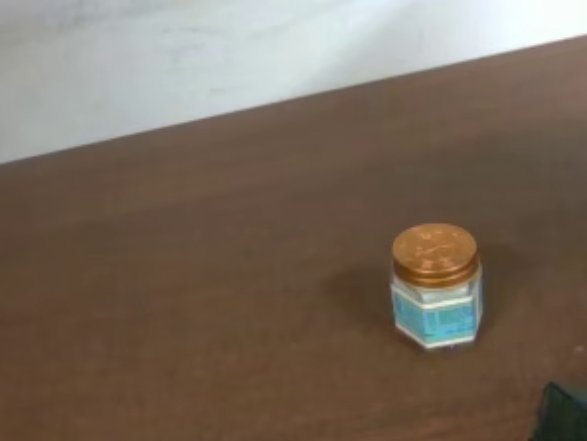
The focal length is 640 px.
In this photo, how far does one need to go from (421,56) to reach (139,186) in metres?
0.294

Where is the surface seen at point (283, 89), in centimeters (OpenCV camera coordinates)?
(-1.1, -12.6, 62.0)

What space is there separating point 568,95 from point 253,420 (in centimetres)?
37.7

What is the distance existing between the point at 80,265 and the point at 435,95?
334 millimetres

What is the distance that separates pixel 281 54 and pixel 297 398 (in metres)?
0.372

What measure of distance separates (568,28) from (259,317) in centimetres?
43.7

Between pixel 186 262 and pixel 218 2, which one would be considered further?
pixel 218 2

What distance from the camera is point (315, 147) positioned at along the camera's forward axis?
1.751 feet

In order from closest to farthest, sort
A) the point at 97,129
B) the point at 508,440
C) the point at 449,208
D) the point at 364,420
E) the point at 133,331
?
the point at 508,440
the point at 364,420
the point at 133,331
the point at 449,208
the point at 97,129

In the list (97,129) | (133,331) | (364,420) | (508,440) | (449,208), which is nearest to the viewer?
(508,440)

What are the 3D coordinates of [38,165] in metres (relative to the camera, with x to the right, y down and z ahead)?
(-0.250, -0.054, 0.605)

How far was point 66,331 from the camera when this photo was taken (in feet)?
1.284

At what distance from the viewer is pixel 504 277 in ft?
1.207

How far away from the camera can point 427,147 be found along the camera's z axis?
501mm

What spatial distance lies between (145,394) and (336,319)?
4.39 inches

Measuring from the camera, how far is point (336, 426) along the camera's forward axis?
0.995 feet

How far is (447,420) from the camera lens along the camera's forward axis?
29.7cm

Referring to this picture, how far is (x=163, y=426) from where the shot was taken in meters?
0.318

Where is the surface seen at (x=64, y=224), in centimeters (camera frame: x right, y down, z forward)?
(-18.4, 0.3, 50.0)

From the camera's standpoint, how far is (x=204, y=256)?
432 mm

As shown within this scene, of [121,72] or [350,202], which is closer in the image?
[350,202]

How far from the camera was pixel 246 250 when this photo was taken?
430mm

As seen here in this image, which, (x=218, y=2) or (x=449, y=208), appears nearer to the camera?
(x=449, y=208)
